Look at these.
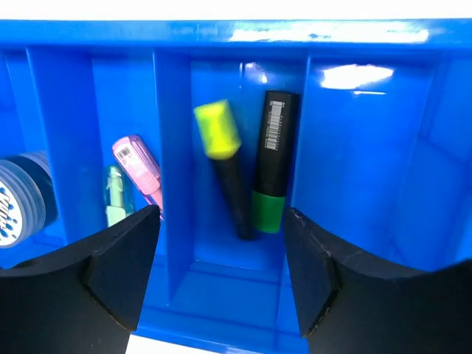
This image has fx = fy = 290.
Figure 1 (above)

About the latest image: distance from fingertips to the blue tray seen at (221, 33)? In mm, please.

84 mm, roughly.

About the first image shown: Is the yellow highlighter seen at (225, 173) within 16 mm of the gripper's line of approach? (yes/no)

no

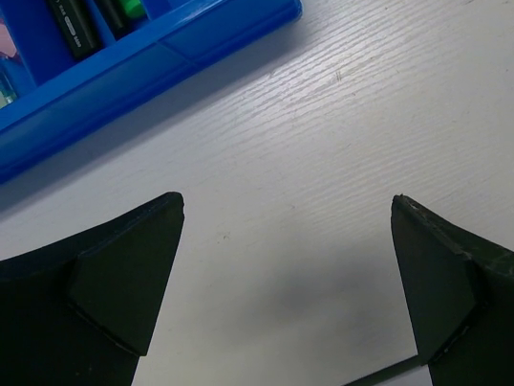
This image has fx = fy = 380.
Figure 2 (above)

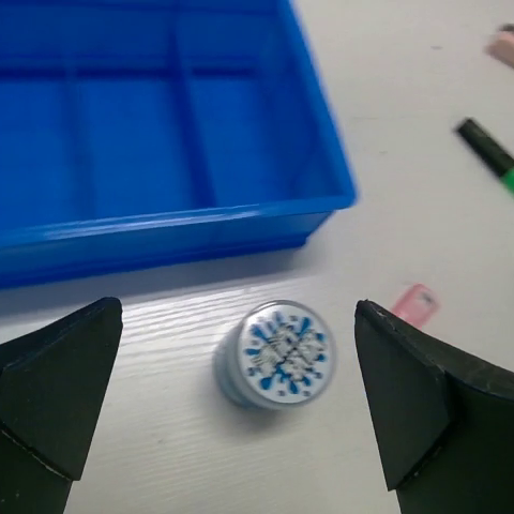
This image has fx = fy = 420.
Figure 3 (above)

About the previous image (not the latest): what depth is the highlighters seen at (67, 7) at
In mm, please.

266 mm or so.

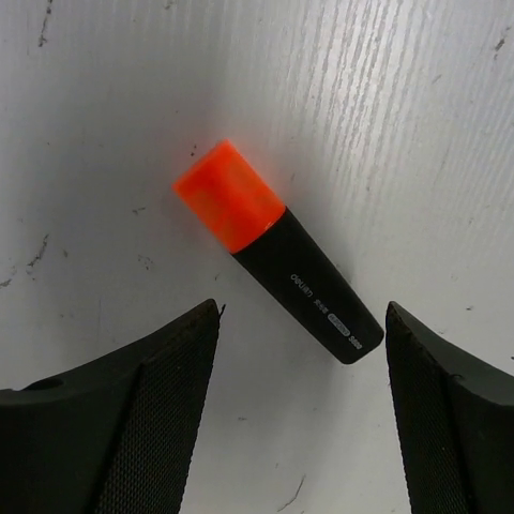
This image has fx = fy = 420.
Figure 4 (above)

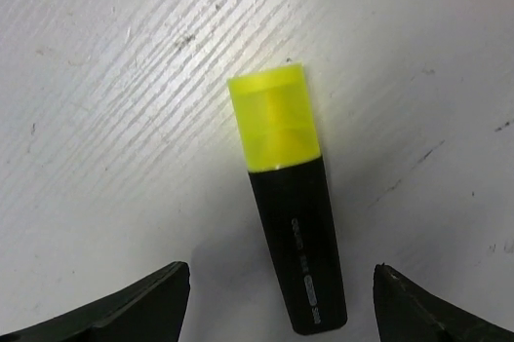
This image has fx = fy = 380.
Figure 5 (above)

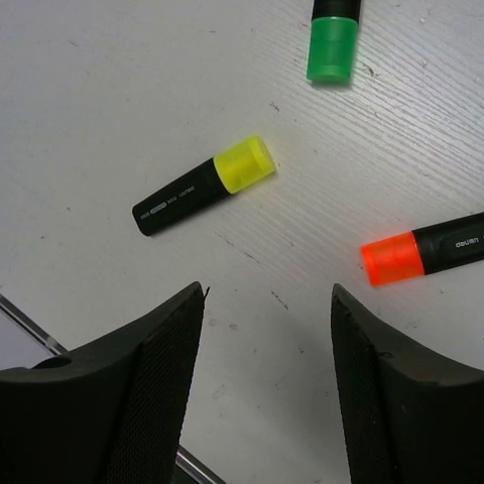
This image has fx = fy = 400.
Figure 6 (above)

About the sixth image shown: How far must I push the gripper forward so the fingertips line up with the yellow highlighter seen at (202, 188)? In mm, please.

Approx. 108 mm.

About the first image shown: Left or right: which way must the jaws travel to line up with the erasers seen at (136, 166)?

It's left for the erasers seen at (136, 166).

